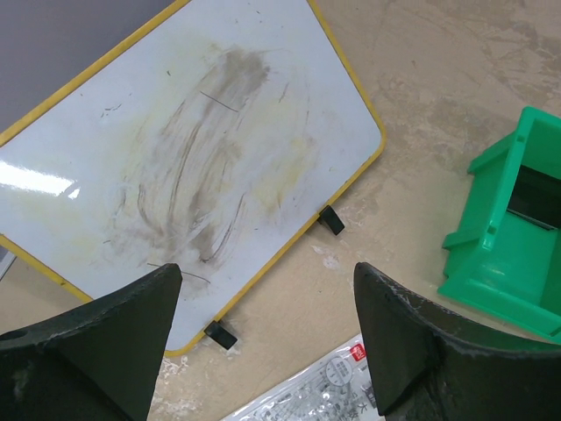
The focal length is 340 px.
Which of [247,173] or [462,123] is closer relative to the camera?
[247,173]

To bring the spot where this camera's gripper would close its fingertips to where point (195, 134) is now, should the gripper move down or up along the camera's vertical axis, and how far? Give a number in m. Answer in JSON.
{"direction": "up", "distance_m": 0.087}

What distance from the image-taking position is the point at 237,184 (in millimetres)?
290

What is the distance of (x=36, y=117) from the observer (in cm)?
21.9

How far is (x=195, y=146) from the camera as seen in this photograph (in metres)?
0.268

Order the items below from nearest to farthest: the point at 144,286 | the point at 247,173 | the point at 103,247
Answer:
the point at 144,286, the point at 103,247, the point at 247,173

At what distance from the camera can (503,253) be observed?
352mm

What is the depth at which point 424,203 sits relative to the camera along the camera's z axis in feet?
1.191

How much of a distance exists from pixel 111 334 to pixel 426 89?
1.348 ft

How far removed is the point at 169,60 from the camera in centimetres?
24.7

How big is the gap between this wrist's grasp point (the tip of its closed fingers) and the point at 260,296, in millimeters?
198

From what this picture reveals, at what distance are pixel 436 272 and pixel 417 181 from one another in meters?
0.097

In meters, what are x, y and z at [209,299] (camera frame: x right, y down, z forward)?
(-0.066, 0.076, 0.299)

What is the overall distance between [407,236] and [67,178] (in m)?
0.306

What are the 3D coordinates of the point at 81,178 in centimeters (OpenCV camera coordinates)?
(-14.3, -2.5, 23.7)

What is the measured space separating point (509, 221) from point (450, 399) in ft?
1.177

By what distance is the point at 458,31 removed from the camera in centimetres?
41.3

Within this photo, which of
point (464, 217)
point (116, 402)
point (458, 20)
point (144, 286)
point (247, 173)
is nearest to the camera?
point (116, 402)

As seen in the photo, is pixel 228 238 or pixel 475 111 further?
pixel 475 111

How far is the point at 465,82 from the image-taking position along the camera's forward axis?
15.63 inches

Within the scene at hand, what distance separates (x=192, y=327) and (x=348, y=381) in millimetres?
152

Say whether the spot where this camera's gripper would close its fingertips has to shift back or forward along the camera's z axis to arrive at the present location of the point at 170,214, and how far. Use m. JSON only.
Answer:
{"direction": "forward", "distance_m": 0.122}

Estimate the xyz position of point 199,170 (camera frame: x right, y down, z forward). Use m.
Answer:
(-0.069, -0.034, 0.273)

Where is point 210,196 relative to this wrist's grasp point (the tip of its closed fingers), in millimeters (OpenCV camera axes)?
(-53, -39, 134)

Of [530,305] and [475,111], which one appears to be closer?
[530,305]

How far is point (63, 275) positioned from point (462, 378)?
10.49 inches

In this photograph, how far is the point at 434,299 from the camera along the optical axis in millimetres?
340
